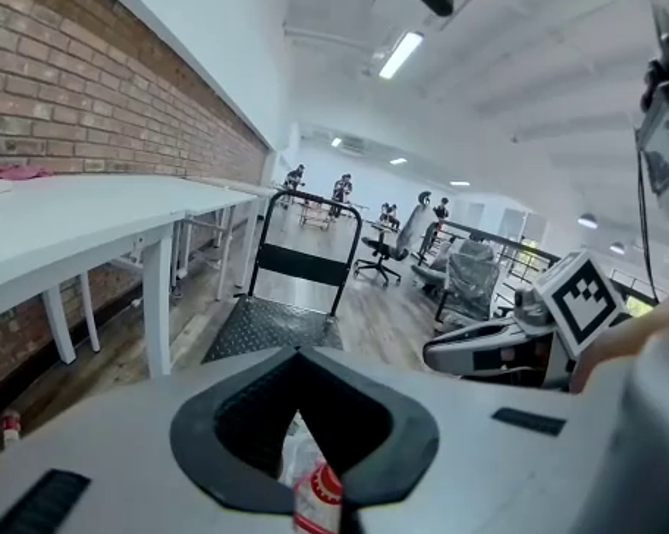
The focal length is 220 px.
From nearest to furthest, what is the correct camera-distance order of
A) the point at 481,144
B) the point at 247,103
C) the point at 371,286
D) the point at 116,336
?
the point at 116,336 < the point at 247,103 < the point at 371,286 < the point at 481,144

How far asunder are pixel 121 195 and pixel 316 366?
1.944 ft

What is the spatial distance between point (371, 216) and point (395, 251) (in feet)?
8.641

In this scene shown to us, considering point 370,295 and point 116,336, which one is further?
point 370,295

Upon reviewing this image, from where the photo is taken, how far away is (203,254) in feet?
6.008

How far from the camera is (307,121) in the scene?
139.49 inches

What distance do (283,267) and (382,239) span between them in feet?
5.568

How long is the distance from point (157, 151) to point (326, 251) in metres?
2.662

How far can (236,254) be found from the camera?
2.207 metres

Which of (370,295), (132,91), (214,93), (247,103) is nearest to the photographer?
(132,91)

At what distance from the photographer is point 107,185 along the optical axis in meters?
0.416

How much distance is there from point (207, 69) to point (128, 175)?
76.2cm

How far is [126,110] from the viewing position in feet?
1.802

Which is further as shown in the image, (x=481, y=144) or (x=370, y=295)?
(x=481, y=144)

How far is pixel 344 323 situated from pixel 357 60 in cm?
392.3

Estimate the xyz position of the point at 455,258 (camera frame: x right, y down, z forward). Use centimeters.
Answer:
(115.5, -6.0, 205.4)

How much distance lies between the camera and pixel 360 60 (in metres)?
2.748

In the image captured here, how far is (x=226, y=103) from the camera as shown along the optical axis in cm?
144.9

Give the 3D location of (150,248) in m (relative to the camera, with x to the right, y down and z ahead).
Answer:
(-0.402, -0.033, 0.383)

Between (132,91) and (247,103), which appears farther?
(247,103)

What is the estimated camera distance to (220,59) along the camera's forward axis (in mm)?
903

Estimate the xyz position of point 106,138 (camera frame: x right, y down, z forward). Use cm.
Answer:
(-89.9, -50.8, 50.7)

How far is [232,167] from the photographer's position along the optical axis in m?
2.135
